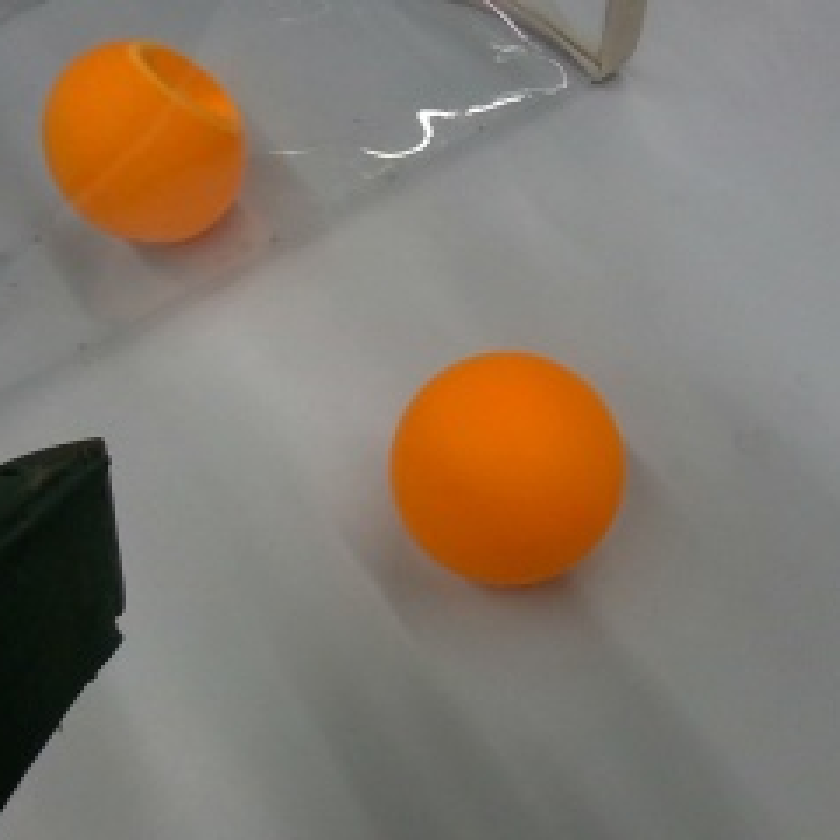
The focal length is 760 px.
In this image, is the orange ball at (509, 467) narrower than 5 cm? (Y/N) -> Y.
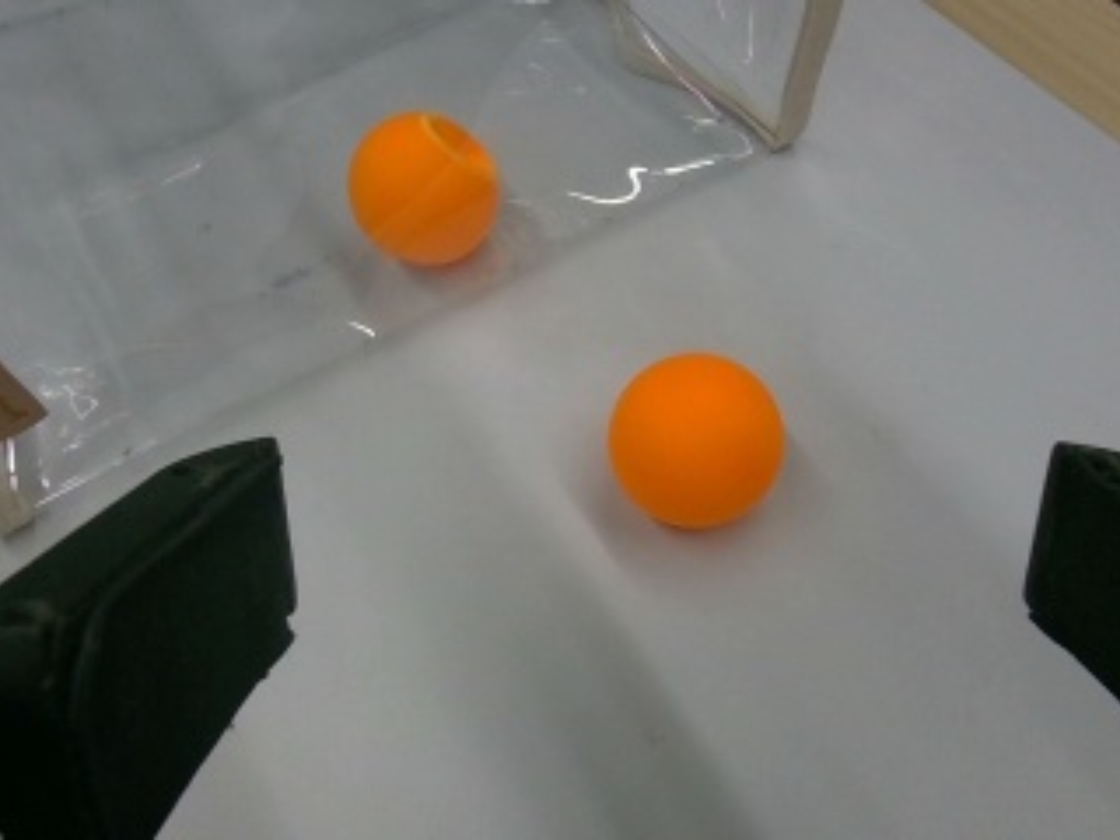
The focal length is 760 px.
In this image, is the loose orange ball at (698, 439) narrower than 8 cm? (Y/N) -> Y.
